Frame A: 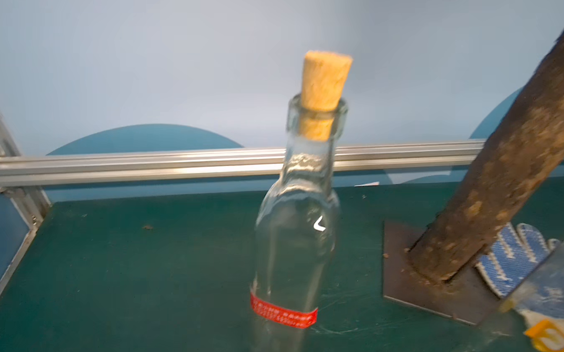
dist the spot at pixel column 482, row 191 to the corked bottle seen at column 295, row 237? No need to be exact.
0.23 m
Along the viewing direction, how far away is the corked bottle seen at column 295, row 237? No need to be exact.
0.17 m
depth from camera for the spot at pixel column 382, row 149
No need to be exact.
0.48 m
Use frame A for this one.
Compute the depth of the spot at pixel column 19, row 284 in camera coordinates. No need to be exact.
0.30 m
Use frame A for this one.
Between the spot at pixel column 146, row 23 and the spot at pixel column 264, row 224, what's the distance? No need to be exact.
0.32 m
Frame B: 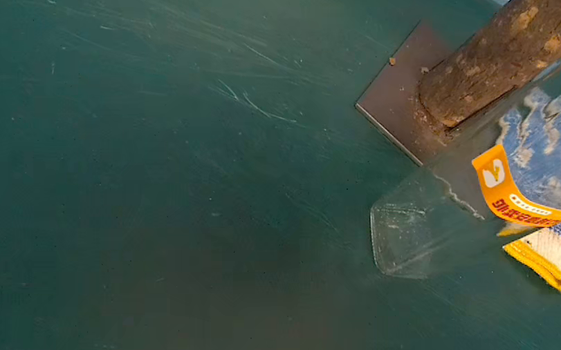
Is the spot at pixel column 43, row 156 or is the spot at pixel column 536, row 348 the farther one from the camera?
The spot at pixel column 536, row 348
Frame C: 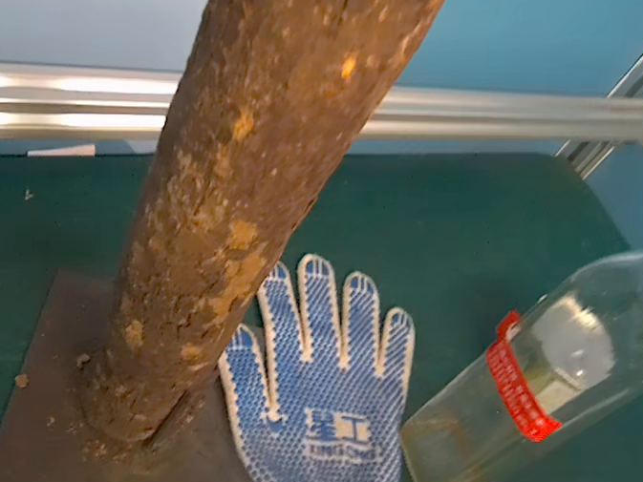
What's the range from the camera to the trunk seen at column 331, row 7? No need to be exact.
0.14 m
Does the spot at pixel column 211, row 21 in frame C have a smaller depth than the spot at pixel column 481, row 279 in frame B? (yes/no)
Yes
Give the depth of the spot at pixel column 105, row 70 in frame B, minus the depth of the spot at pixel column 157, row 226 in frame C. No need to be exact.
0.10 m
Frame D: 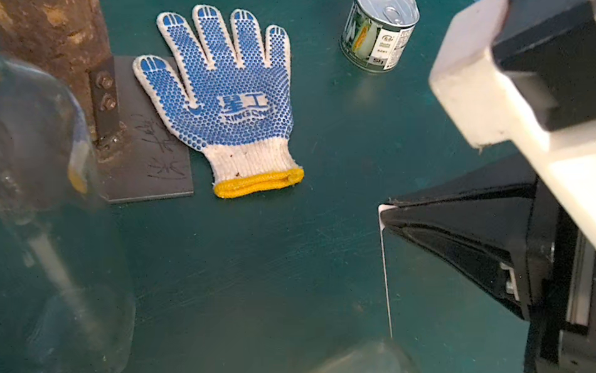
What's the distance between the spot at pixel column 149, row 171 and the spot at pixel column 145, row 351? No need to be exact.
0.12 m
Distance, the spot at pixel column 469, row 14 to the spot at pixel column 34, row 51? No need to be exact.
0.23 m
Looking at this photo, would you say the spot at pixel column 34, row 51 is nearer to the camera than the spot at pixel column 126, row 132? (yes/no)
Yes
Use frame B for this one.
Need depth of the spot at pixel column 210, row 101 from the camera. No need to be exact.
0.33 m
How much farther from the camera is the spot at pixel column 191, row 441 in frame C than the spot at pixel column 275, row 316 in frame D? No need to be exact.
0.06 m
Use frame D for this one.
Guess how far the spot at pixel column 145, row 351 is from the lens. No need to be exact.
0.29 m
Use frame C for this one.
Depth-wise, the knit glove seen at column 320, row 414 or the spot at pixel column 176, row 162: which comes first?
The spot at pixel column 176, row 162
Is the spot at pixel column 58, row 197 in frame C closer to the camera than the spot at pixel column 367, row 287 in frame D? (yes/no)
No
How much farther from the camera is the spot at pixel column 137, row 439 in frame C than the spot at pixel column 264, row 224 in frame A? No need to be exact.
0.16 m
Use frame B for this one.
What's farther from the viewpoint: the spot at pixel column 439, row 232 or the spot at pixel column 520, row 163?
The spot at pixel column 439, row 232
